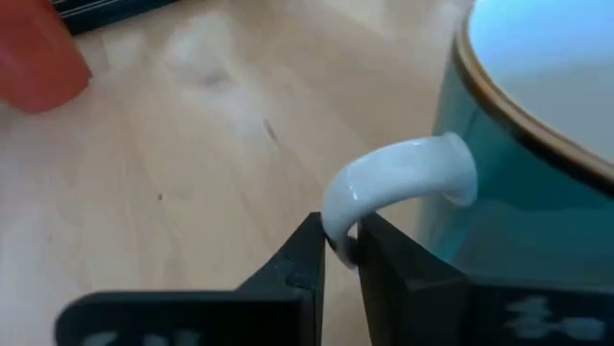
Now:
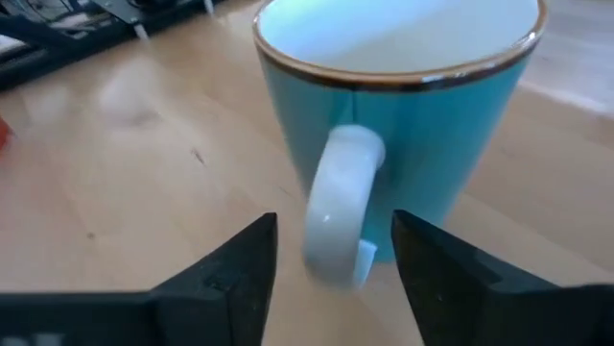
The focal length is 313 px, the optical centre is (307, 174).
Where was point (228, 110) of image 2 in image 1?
[304, 83]
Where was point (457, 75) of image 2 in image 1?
moved
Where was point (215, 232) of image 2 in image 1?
[282, 217]
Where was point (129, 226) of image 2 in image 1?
[195, 192]
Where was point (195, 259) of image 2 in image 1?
[259, 243]
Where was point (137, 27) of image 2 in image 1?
out of view
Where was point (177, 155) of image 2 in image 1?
[248, 125]
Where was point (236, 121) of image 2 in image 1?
[312, 97]
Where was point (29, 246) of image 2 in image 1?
[102, 194]
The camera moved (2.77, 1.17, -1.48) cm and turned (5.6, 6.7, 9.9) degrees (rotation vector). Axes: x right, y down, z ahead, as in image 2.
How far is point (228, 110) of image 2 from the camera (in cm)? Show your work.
Same point in image 1: (304, 83)
Lens distortion: small
With the camera's turn undone = (304, 83) rotated by (-5.6, -6.7, -9.9) degrees = (255, 119)
Parallax in x = 255 - 228 = 27 px
Pixels from centre = 255 - 307 = -52 px
Depth = (focal length × move right - pixels from centre × move ahead) / parallax = (313 × 2.77 - (-52) × (-1.48)) / 27 = (867.01 - 76.96) / 27 = 790.05 / 27 = 29.3 cm
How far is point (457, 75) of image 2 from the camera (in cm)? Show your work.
Same point in image 1: it moved, so can't triangulate
Estimated depth ≈ 7.9 cm
